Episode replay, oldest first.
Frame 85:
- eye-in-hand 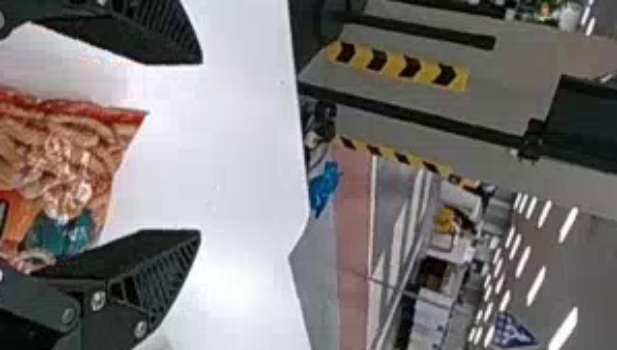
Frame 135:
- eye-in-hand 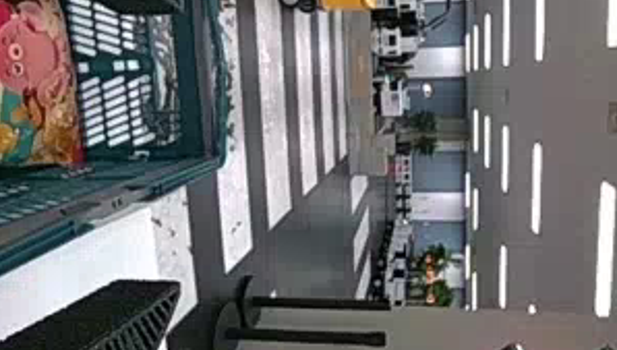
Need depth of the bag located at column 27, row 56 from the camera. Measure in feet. Roughly 1.1 feet.
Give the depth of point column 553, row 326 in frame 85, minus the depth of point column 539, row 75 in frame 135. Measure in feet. 4.2 feet.
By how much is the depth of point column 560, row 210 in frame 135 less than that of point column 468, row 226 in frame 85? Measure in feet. 20.1 feet.
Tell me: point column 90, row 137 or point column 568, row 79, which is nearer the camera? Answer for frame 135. Point column 90, row 137.
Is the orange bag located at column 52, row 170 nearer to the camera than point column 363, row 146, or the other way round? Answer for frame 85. The orange bag located at column 52, row 170.
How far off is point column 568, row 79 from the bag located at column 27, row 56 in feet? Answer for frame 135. Roughly 17.5 feet.
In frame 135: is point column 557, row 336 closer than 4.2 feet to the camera Nope.
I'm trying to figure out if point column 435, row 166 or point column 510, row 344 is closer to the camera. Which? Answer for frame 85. Point column 435, row 166.
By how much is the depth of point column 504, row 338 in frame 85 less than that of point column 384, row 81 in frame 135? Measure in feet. 13.4 feet.
